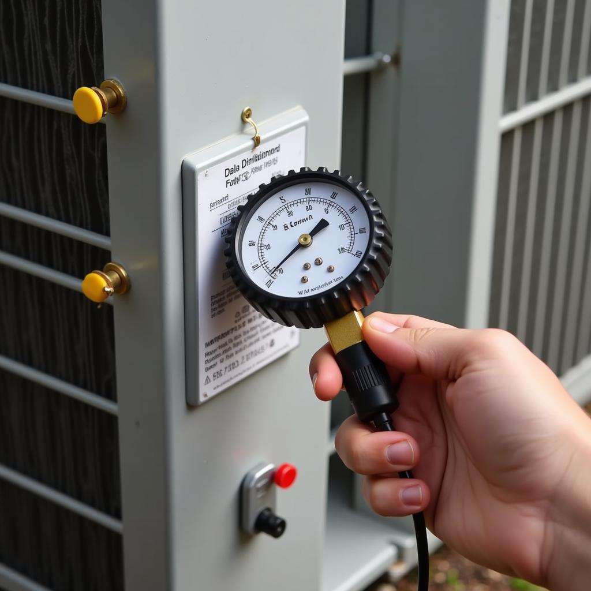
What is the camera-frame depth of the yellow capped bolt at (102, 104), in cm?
63.3
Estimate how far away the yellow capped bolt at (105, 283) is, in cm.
66.6
